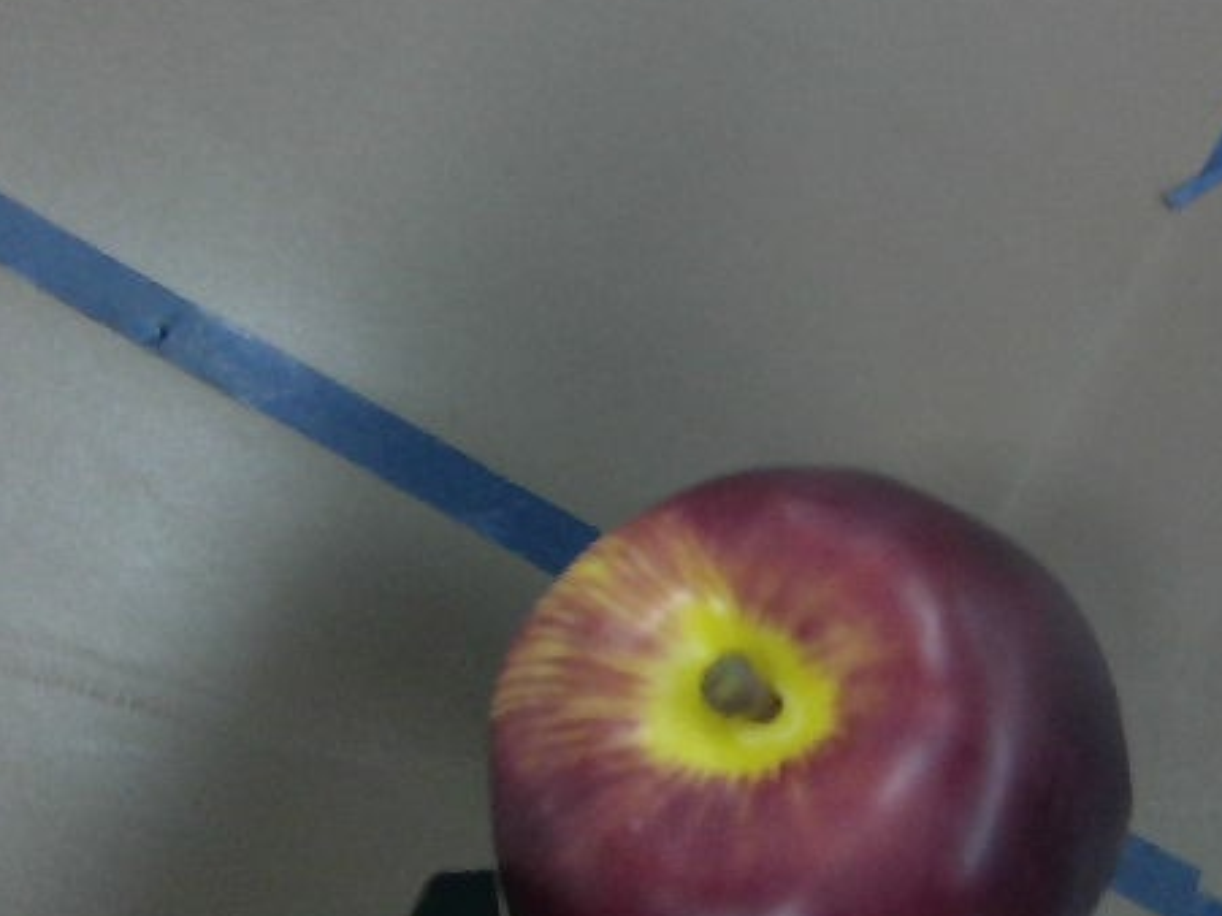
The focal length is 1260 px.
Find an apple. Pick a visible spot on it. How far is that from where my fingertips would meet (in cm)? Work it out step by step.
Where the fingertips would meet: at (874, 891), depth ~ 16.0 cm
Apple: at (814, 781), depth ~ 14.1 cm
Forward = object depth - fingertip depth = 14.1 - 16.0 = -1.9 cm
Right of the fingertips ~ -0.8 cm
Down from the fingertips ~ -1.9 cm
Straight-line distance = sqrt(forward**2 + right**2 + down**2) = sqrt((-1.9)**2 + (-0.8)**2 + (-1.9)**2) = 2.8 cm
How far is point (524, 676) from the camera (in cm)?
15.9
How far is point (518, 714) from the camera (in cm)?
15.6
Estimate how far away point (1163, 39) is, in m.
0.211
